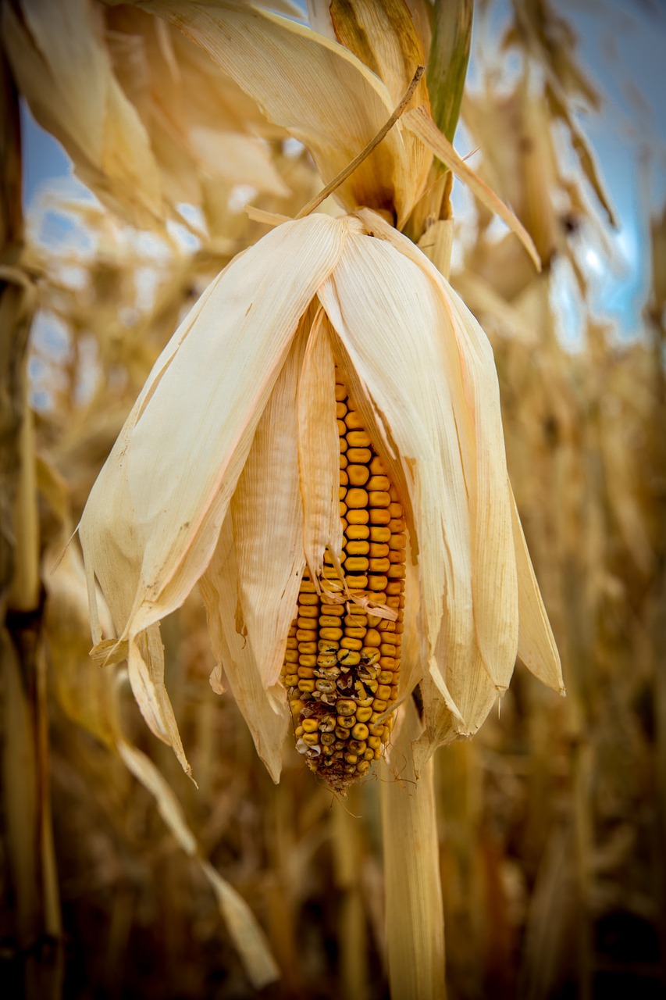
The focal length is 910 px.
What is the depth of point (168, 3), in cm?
33.1
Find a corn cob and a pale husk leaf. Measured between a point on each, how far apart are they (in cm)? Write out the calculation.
Corn cob: at (348, 627), depth ~ 31.3 cm
Pale husk leaf: at (196, 443), depth ~ 30.1 cm
Gap across the image ~ 8.0 cm
Depth gap = 31.3 - 30.1 = 1.2 cm
Distance = sqrt(gap across the image**2 + depth gap**2) = sqrt(8.0**2 + 1.2**2) = 8.1 cm
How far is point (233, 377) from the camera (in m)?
0.304
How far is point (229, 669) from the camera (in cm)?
34.4
